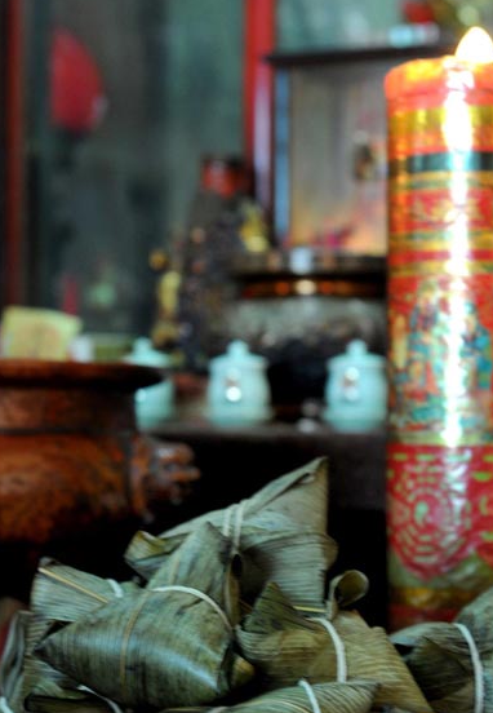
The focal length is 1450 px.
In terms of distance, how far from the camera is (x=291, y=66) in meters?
6.58

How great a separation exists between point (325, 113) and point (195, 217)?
82 cm

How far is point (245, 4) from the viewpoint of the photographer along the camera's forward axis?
272 inches

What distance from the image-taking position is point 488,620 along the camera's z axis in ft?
3.11

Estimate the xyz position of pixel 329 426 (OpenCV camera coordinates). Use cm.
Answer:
(15, 13, 260)

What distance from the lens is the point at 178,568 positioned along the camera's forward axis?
33.0 inches

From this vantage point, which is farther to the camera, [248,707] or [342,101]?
[342,101]

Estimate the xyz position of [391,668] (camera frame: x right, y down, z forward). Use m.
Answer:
(0.09, 0.18, 0.84)

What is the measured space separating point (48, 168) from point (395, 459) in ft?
19.8

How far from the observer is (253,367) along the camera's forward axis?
2838 mm

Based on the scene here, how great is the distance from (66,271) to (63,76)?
0.95 meters

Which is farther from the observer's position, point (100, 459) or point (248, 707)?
point (100, 459)

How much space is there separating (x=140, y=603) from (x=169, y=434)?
176 centimetres

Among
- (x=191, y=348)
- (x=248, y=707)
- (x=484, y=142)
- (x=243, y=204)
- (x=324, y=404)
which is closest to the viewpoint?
(x=248, y=707)

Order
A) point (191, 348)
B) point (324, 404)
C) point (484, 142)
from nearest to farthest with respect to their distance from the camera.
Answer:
point (484, 142) → point (324, 404) → point (191, 348)

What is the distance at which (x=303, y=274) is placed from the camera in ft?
10.0

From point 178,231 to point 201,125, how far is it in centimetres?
53

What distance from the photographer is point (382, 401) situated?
8.91 feet

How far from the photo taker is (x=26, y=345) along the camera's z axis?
2.39 meters

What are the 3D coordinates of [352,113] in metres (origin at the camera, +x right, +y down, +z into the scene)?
(0.47, -1.07, 6.43)

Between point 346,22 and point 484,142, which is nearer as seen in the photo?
point 484,142

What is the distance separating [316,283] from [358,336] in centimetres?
14

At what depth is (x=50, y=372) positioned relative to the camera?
4.54ft
